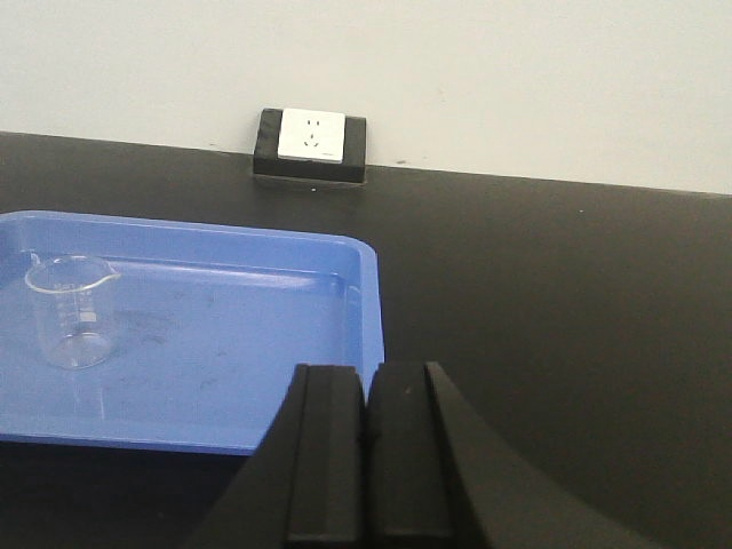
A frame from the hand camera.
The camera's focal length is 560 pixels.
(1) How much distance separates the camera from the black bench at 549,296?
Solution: About 0.522 metres
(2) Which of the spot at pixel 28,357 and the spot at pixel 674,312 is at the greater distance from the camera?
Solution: The spot at pixel 674,312
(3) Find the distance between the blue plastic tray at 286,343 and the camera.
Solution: About 0.417 metres
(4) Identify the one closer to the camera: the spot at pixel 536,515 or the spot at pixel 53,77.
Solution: The spot at pixel 536,515
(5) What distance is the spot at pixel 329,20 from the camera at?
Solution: About 0.749 metres
